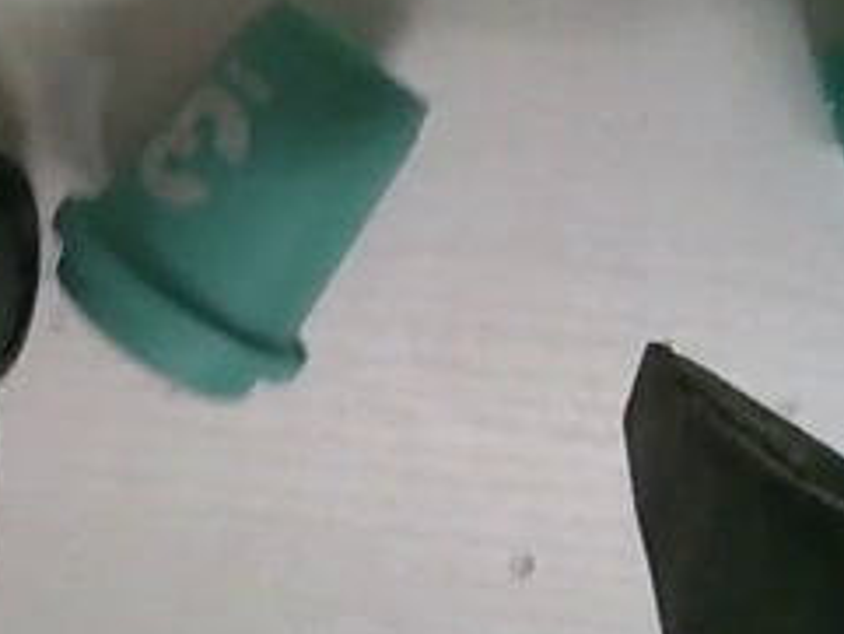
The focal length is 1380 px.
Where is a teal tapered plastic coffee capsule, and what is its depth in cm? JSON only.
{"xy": [215, 239], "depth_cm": 15.9}
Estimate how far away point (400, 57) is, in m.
0.179
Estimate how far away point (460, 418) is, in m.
0.198
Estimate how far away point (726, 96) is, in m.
0.178
